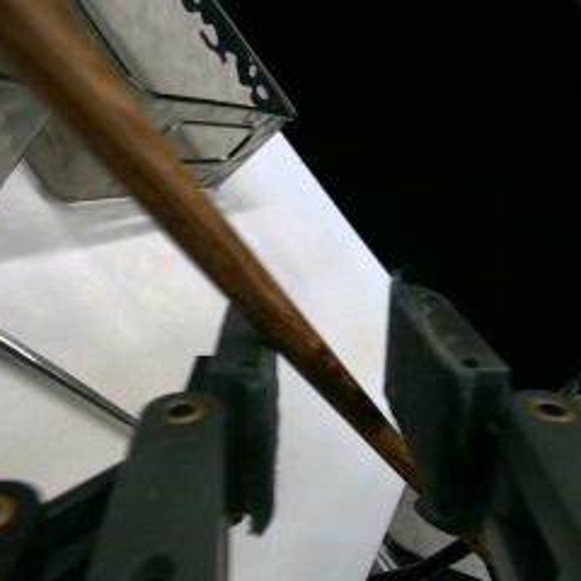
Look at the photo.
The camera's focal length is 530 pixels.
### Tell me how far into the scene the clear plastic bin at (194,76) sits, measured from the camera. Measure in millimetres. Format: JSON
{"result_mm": 367}

